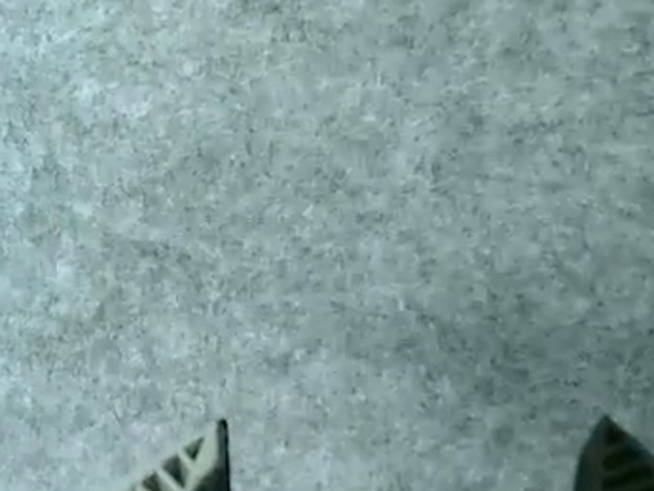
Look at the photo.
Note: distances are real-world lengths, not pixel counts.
A straight line from point (148, 448) to point (340, 423) would be 4.3 centimetres long.
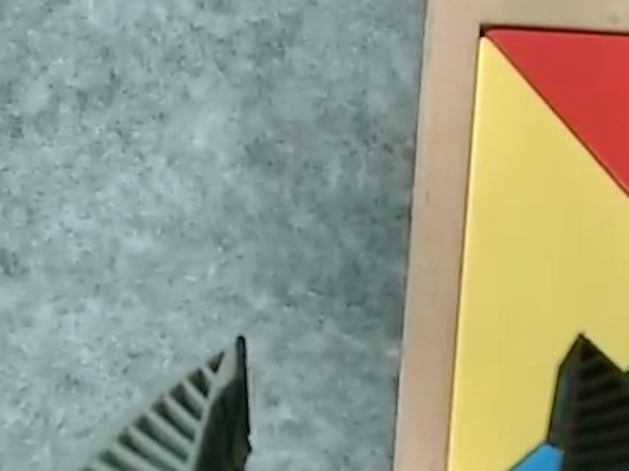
A straight line from point (540, 297) to point (400, 47) would be 5.5 centimetres long.
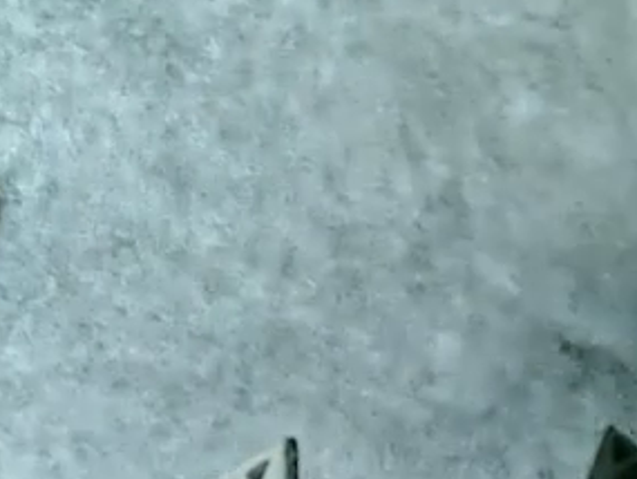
A straight line from point (421, 298) to point (588, 198) would be 3.6 centimetres long.
